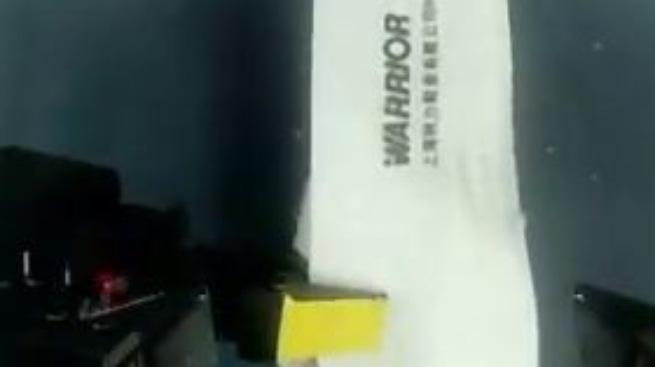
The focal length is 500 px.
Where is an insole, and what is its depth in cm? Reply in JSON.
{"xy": [410, 211], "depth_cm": 16.4}
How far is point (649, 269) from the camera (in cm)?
31.1
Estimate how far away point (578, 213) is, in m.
0.318
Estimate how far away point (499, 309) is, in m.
0.166
